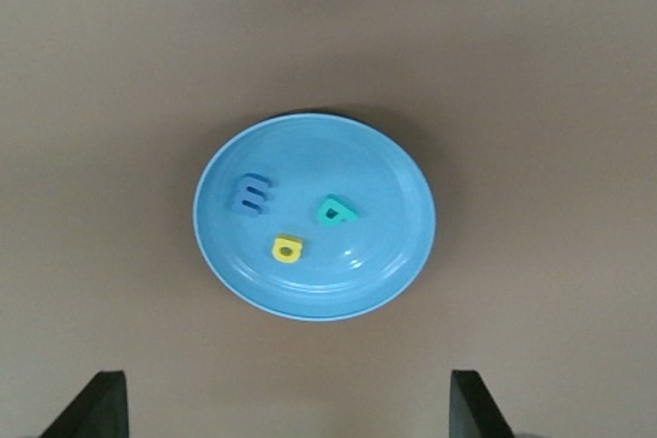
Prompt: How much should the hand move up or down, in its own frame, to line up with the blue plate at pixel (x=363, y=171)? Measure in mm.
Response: 40 mm up

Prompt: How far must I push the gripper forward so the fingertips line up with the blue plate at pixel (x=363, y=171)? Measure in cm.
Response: 28.8 cm

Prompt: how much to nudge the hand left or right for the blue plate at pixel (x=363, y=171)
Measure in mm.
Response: 41 mm to the right

